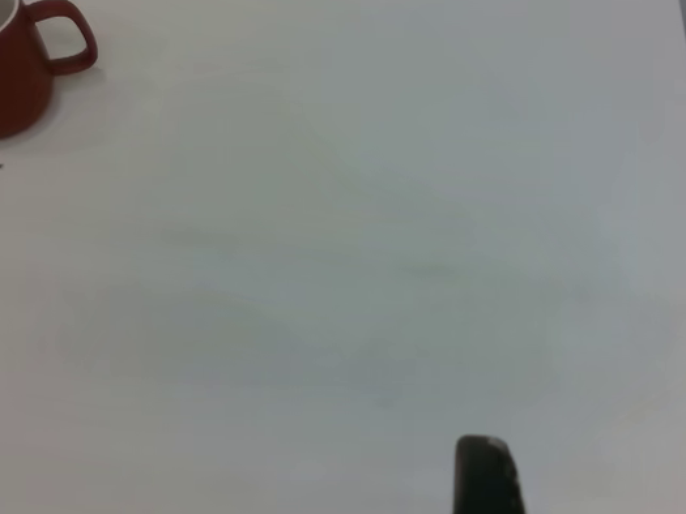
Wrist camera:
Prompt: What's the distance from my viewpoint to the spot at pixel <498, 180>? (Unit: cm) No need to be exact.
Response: 57 cm

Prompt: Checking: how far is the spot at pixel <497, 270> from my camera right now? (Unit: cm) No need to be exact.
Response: 53 cm

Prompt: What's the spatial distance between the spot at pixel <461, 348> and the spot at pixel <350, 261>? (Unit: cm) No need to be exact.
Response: 9 cm

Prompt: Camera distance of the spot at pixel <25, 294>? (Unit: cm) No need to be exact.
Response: 50 cm

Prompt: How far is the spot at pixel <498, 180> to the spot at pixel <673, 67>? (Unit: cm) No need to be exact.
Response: 20 cm

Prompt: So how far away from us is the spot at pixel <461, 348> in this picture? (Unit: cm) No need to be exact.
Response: 50 cm

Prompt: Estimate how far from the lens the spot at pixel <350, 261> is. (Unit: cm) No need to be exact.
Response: 53 cm

